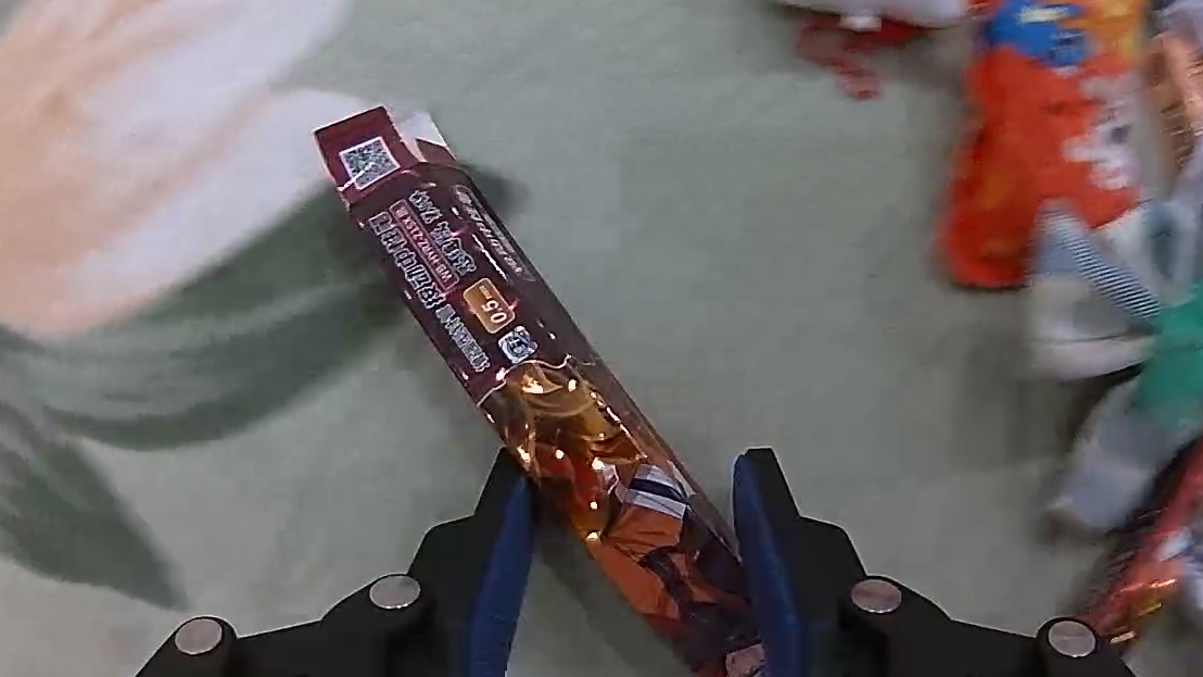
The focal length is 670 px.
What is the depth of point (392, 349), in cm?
13.3
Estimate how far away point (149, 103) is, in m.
0.14
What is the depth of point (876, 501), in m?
0.13
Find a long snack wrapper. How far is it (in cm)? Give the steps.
Location: (605, 471)
Edge pixels: (543, 494), (644, 419)
Span in pixels = √((644 − 543)² + (494 − 419)²) = 126 px
Actual span ≈ 2.2 cm
Depth = focal length × actual span ÷ span in pixels = 670 × 2.2 ÷ 126 = 11.7 cm
